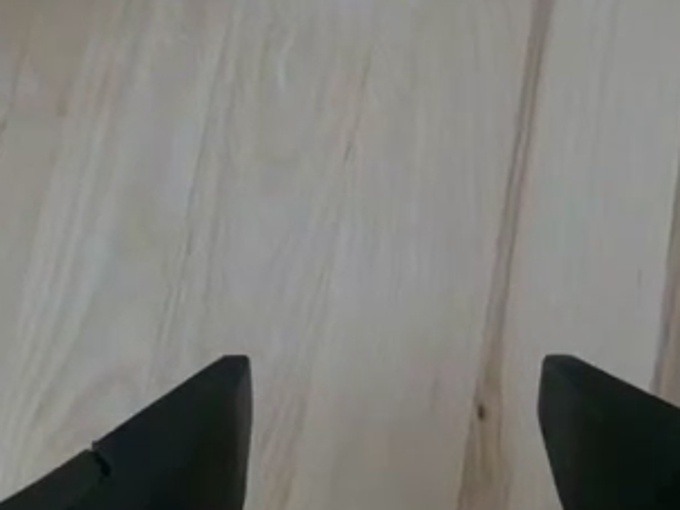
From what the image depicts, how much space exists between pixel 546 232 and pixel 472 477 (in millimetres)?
72

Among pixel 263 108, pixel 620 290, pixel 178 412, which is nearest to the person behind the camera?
pixel 178 412

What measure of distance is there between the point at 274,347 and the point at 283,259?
2.6cm

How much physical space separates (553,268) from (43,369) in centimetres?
15.3

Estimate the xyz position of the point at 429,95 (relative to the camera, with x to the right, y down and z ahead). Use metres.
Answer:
(0.027, -0.048, 0.220)

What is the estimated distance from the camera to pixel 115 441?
0.075m

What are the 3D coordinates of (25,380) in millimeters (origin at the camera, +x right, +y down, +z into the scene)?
(-95, 38, 217)

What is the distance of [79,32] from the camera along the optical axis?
0.774 ft

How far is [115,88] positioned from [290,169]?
0.208 ft

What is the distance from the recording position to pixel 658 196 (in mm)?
208

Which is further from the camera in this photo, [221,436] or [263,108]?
[263,108]

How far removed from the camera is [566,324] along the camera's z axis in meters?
0.204

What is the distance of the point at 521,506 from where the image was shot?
196 millimetres

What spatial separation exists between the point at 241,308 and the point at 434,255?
5.9cm

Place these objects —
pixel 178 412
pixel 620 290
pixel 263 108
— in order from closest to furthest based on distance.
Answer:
1. pixel 178 412
2. pixel 620 290
3. pixel 263 108

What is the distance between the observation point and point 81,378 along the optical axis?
21.5cm

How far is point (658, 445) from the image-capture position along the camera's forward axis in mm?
76

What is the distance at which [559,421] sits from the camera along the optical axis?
9.9 cm

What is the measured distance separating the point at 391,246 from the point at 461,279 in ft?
0.073

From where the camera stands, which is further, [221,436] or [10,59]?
[10,59]

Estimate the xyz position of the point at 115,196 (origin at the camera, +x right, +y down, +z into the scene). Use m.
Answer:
(-0.069, -0.018, 0.224)

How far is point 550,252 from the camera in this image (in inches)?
8.18
